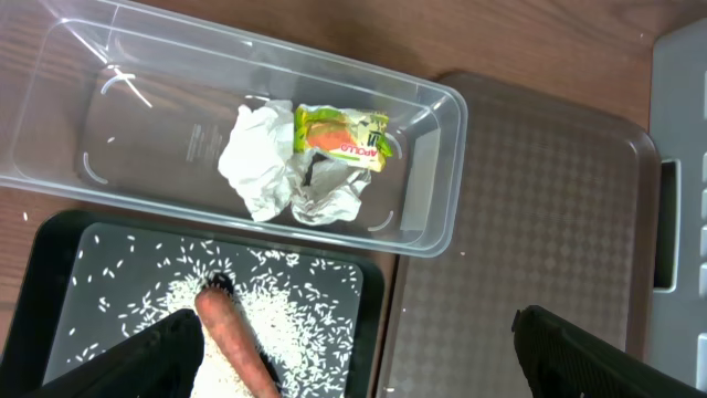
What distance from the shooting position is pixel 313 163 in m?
0.342

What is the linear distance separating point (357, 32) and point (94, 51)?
238 mm

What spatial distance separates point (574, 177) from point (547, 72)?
12.7cm

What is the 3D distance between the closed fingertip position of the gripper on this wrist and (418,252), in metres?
0.174

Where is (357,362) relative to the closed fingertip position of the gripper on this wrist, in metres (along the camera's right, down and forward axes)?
(0.002, 0.119, 0.243)

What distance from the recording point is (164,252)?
0.312 m

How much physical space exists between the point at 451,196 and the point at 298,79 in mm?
154

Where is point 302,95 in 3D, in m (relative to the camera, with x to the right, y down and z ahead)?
(-0.048, -0.093, 0.321)

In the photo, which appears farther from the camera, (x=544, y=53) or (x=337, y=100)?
(x=544, y=53)

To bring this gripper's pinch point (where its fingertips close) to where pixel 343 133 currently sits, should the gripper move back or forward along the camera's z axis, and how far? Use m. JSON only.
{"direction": "forward", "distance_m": 0.207}

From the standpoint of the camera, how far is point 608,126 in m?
0.421

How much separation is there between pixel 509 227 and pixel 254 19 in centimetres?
33.9

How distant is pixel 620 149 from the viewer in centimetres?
42.3

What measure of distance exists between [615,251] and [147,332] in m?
0.480

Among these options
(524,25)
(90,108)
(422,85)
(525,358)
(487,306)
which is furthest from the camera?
(524,25)

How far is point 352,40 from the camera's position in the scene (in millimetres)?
371

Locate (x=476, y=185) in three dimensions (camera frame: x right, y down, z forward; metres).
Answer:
(0.128, -0.016, 0.381)

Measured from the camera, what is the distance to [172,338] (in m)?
0.081

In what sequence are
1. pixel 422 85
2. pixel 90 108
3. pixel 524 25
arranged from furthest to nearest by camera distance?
pixel 524 25 → pixel 90 108 → pixel 422 85

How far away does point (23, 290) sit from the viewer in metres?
0.269

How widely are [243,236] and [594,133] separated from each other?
16.09 inches

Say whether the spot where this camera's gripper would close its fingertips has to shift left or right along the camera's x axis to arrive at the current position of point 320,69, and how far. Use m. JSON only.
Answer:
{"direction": "left", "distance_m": 0.026}

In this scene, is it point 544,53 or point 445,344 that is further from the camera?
point 544,53

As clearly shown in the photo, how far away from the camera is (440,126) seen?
11.98 inches

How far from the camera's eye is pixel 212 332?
294 millimetres

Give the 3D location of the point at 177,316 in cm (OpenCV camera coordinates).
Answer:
(-4.3, 2.8, 8.6)

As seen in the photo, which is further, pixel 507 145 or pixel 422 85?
pixel 507 145
